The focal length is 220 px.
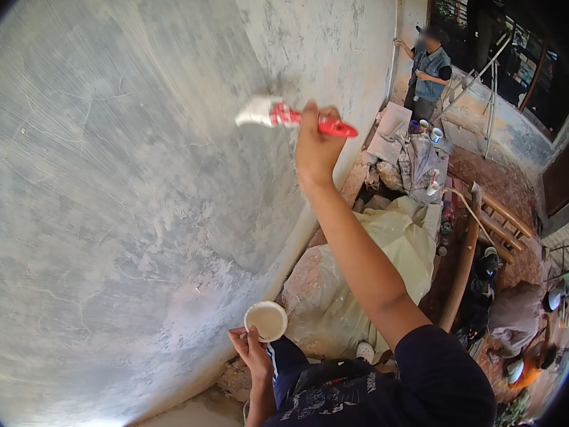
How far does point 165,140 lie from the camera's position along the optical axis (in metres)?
0.247

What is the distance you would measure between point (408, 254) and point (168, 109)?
1.091 m

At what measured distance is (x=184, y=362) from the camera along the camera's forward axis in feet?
1.927

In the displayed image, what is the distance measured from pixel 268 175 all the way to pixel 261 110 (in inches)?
9.62

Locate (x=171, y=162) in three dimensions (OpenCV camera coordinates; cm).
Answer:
(-15.8, -7.3, 27.2)

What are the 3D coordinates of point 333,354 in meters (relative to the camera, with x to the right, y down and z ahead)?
(0.358, 0.974, 1.264)

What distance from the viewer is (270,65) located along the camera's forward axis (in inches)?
13.75

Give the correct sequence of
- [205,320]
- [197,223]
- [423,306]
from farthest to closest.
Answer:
[423,306] > [205,320] > [197,223]

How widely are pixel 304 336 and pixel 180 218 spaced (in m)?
1.293

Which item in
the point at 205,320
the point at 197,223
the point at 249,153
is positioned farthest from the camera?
the point at 205,320

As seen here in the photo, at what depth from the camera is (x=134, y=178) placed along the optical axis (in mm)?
228

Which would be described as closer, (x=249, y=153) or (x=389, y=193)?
(x=249, y=153)

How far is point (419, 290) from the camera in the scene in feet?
3.440

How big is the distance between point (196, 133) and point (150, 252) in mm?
202

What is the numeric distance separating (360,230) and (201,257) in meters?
0.329

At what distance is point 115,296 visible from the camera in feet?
0.832

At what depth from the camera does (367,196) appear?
1666 millimetres

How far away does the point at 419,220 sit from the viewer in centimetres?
142.3

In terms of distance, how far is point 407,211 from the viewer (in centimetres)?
142.1

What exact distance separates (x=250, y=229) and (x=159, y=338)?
0.386m

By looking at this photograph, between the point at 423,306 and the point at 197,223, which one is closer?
the point at 197,223

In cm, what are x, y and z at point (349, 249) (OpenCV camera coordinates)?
(9.4, 5.1, 30.1)
